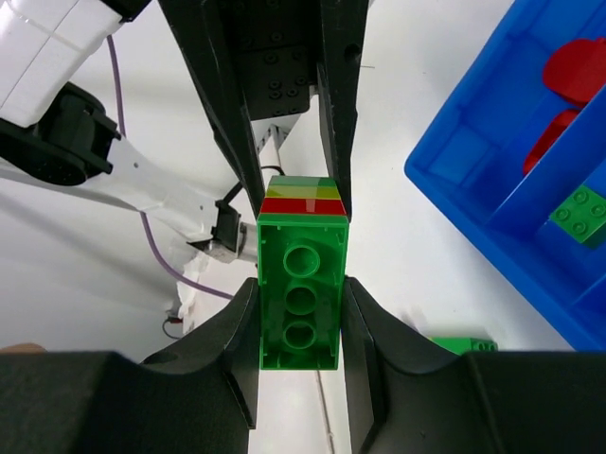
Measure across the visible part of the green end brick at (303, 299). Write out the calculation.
Actual size ≈ 5.8 cm
Edges: (303, 215), (303, 369)
Apparent size = 369 − 215 = 154 px
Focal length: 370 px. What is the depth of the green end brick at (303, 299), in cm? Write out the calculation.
Depth = focal length × actual size ÷ apparent size = 370 × 5.8 ÷ 154 = 13.9 cm
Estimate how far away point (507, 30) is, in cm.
27.7
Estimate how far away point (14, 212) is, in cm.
101.1
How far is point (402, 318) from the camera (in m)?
0.405
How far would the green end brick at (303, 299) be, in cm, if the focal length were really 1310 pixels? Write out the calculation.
Depth = focal length × actual size ÷ apparent size = 1310 × 5.8 ÷ 154 = 49.3 cm
